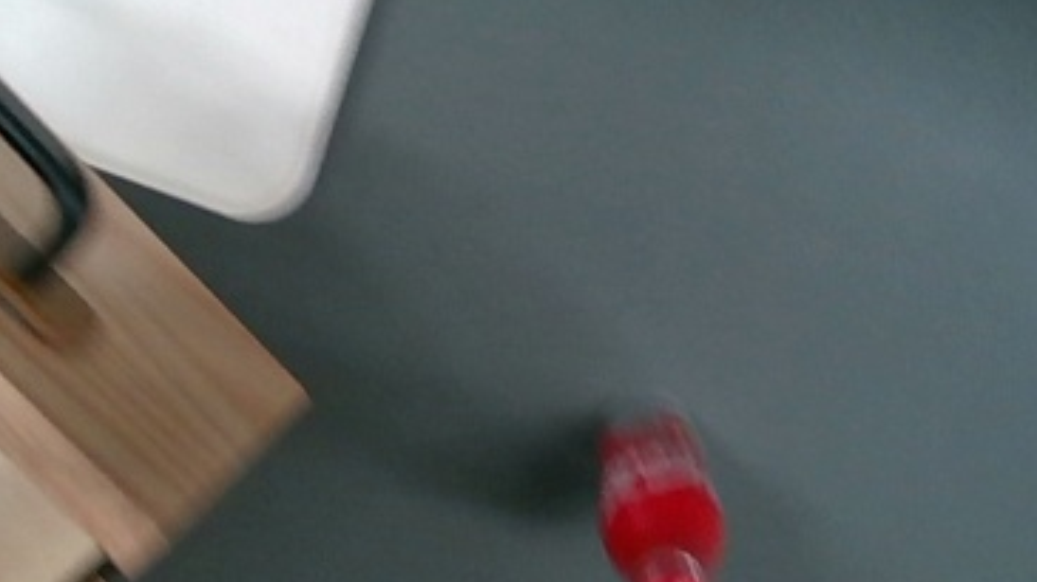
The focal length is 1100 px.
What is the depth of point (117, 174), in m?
0.562
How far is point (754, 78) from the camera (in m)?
0.530
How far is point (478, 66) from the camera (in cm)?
53.9
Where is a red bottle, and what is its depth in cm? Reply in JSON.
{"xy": [657, 503], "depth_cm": 45.1}
